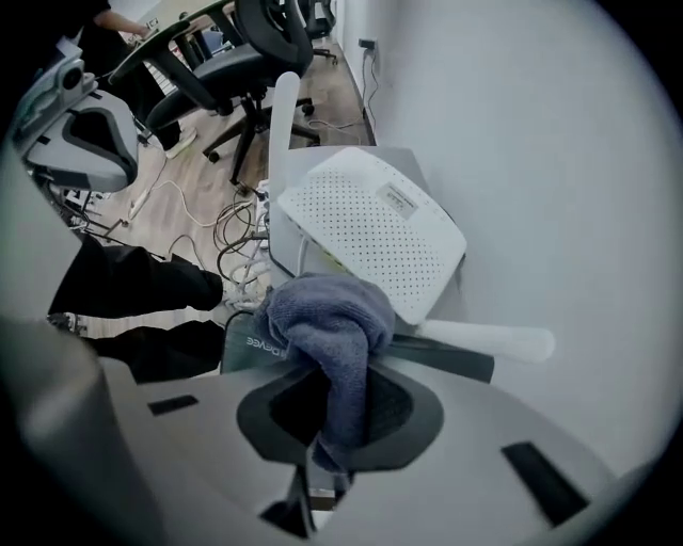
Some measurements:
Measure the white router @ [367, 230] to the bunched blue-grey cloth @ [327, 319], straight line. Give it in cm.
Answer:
It comes to 8.5 centimeters.
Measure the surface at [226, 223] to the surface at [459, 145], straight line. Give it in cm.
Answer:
It comes to 78.6 centimeters.
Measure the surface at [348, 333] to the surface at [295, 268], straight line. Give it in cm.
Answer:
It comes to 10.1 centimeters.
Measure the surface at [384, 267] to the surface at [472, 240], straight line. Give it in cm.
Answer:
It comes to 16.3 centimeters.
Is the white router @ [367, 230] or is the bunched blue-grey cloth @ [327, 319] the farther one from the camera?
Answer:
The white router is further away.
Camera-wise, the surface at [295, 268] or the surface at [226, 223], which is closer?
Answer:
The surface at [295, 268] is nearer the lens.
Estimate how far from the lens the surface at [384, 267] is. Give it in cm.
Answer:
Somewhere near 13.5 centimeters.
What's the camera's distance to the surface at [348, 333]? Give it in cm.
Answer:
About 8.7 centimeters from the camera.
